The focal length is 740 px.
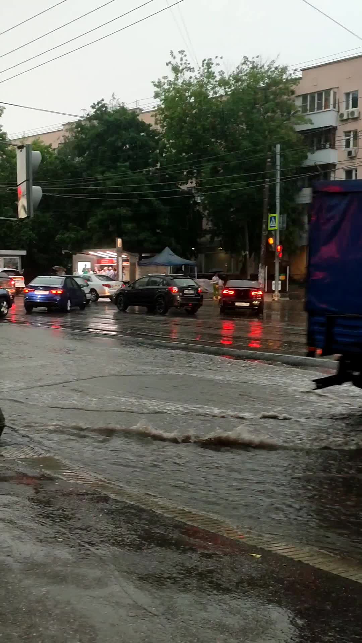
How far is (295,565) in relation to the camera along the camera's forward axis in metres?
4.10

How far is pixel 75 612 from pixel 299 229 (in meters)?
52.4

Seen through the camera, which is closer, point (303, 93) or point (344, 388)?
point (344, 388)

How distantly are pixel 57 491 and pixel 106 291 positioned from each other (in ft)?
120

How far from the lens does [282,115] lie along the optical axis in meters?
53.2

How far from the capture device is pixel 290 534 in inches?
184

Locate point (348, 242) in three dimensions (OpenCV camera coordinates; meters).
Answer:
(1.88, -0.89, 8.28)

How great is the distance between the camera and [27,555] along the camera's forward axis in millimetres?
4129

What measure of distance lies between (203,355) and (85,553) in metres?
10.5

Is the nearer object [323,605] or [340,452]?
[323,605]

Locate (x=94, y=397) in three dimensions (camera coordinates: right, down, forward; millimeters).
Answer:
(-1177, 1027, 10000)

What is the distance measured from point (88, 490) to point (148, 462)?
1.13 meters

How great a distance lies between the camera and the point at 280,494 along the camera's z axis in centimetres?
563

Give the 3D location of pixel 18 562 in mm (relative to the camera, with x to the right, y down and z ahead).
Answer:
(-887, 1316, 4012)

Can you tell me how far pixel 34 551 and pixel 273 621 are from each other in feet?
4.95

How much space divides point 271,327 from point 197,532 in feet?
60.9

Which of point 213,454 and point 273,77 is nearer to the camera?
point 213,454

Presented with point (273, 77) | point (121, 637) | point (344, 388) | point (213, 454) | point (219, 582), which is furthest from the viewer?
point (273, 77)

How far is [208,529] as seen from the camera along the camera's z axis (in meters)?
4.68

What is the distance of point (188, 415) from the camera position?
876cm

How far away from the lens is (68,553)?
164 inches

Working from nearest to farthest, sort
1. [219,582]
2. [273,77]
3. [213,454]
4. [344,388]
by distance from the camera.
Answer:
[219,582] → [213,454] → [344,388] → [273,77]

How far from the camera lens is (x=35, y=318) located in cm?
2562
